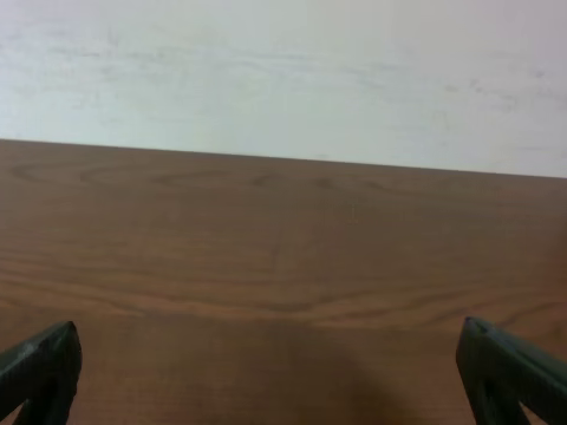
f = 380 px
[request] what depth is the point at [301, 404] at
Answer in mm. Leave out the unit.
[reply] 263
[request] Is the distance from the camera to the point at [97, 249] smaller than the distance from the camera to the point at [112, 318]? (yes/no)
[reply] No.
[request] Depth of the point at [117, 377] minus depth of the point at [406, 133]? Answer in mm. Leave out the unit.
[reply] -347
